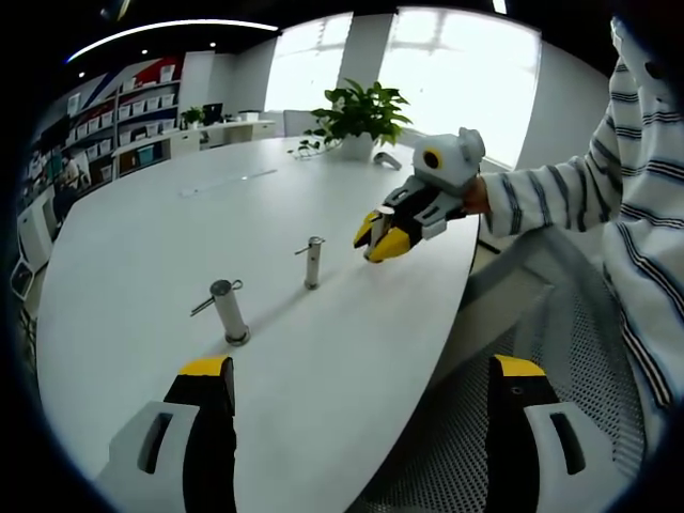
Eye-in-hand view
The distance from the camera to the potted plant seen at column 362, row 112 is 76 cm.
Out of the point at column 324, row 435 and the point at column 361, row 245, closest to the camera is the point at column 324, row 435.
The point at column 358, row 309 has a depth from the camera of 25 cm.
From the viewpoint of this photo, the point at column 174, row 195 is 40 cm away.
